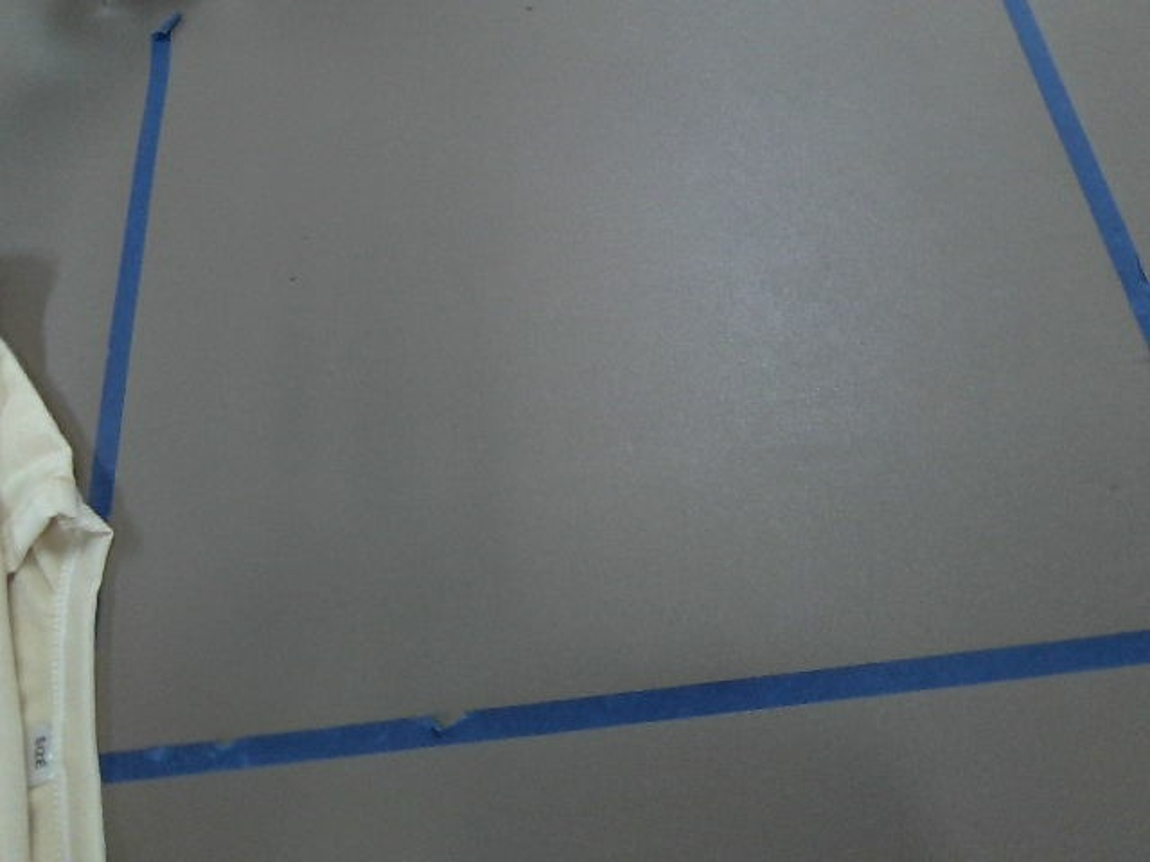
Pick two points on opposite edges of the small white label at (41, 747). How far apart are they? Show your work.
Real size: about 1.9 cm
Edge pixels: (41, 726), (41, 783)
Size in pixels = 783 - 726 = 57 px
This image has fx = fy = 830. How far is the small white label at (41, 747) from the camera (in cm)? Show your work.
Distance = focal length * real size / size in pixels = 830 * 1.9 / 57 = 27.7 cm
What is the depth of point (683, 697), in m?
0.268
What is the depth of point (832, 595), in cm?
27.5
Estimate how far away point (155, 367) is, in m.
0.342
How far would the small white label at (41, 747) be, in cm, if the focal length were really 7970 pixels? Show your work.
Distance = focal length * real size / size in pixels = 7970 * 1.9 / 57 = 265.7 cm
